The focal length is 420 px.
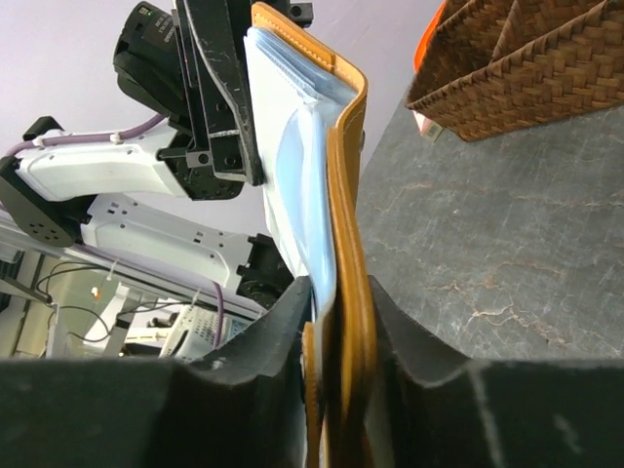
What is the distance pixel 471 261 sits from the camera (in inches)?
13.81

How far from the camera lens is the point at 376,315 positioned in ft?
0.336

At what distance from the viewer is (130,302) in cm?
89.9

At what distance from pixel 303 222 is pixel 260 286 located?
0.415m

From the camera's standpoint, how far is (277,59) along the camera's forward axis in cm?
15.1

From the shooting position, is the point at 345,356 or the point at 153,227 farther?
the point at 153,227

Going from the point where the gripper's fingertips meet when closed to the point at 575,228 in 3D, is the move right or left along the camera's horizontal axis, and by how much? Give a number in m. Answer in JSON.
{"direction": "right", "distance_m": 0.162}

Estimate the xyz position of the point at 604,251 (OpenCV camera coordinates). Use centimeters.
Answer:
(17.1, 1.0, 23.3)

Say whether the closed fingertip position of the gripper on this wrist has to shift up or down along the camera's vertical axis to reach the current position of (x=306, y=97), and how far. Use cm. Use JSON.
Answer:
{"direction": "up", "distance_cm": 6.2}

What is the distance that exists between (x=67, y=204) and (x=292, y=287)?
0.449 metres

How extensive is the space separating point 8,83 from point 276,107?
80.4cm

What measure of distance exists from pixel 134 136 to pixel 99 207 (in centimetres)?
14.5

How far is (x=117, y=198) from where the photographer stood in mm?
522

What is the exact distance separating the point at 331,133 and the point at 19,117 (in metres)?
0.841

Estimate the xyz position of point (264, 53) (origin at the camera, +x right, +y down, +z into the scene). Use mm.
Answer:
(-17, -66, 155)

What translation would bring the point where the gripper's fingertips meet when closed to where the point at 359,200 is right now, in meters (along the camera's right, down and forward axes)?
(0.074, -0.075, 0.573)

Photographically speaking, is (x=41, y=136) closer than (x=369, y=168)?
Yes

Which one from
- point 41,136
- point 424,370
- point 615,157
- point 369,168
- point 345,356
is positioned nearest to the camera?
point 424,370

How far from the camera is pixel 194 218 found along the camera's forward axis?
863 millimetres

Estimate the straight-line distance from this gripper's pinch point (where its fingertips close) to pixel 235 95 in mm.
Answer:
109

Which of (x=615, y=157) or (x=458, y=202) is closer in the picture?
(x=615, y=157)

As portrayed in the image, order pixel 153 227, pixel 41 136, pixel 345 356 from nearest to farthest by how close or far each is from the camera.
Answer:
pixel 345 356, pixel 41 136, pixel 153 227

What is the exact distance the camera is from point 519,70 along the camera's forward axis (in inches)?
10.71

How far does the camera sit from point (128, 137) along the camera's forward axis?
1.338 feet

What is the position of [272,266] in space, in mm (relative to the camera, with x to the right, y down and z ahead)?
(-50, 42, 549)

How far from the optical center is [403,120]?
665 mm

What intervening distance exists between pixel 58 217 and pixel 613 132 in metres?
0.530
